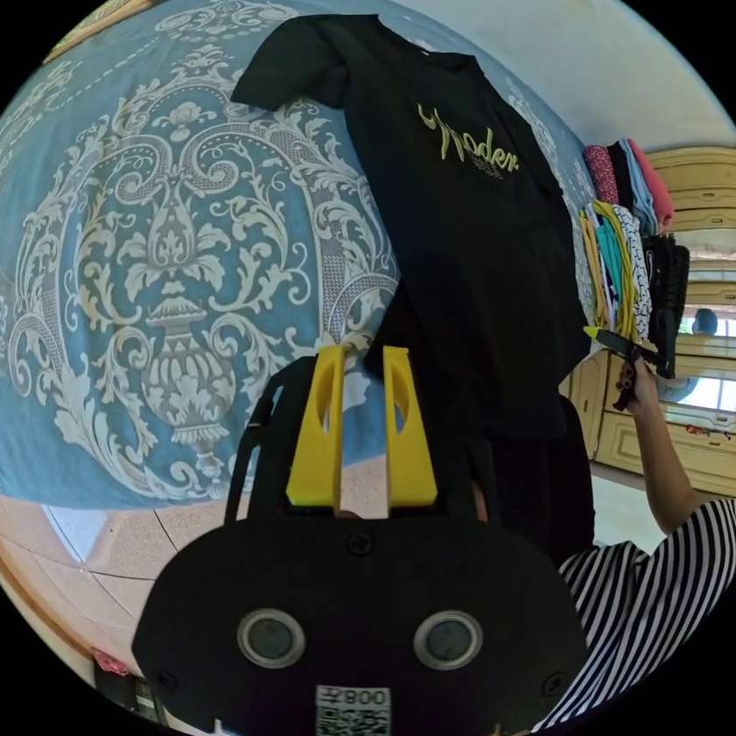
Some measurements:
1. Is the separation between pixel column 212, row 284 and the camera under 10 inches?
yes
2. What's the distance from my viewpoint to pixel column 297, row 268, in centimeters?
19.7
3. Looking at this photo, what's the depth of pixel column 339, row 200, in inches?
8.1
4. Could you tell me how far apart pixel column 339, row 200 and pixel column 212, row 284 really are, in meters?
0.143
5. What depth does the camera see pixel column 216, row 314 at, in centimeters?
17.2
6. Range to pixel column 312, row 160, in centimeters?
18.9
